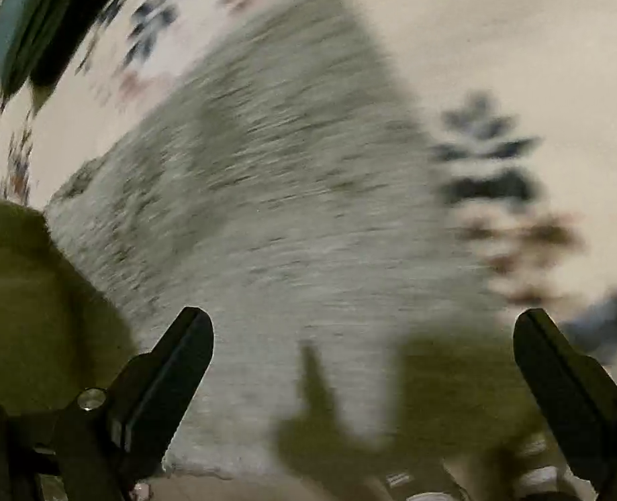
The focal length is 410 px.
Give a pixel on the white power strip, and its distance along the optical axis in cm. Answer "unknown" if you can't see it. unknown
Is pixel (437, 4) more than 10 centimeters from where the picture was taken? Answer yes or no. yes
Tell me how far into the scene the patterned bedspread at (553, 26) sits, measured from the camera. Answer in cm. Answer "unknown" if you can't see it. Depth: 16.6 centimeters.
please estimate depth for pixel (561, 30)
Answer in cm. I'd estimate 16.4 centimeters.
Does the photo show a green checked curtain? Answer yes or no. no
